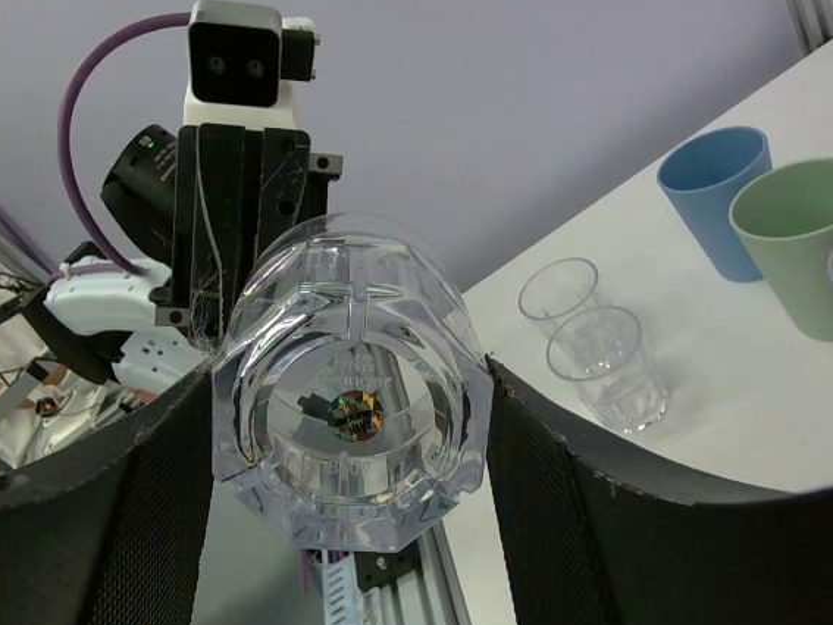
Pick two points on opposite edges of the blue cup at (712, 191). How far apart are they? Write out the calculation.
Actual size ≈ 11.6 cm
Edges: (707, 256), (717, 130)
Apparent size = √((717 - 707)² + (256 - 130)²) = 126 px
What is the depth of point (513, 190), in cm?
82.1
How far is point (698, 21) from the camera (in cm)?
73.7
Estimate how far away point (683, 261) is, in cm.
60.9
